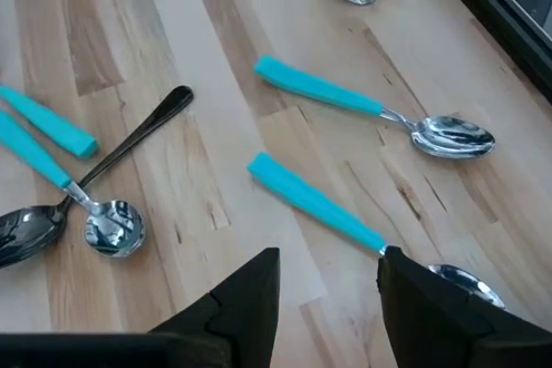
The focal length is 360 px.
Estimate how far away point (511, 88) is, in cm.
29.4
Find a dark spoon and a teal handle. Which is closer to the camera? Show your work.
Dark spoon: pixel (18, 234), depth ≈ 23.5 cm
Teal handle: pixel (288, 78), depth ≈ 29.5 cm
Comparison: 23.5 < 29.5
Closer: dark spoon
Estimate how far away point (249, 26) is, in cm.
33.6
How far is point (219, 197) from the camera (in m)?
0.265
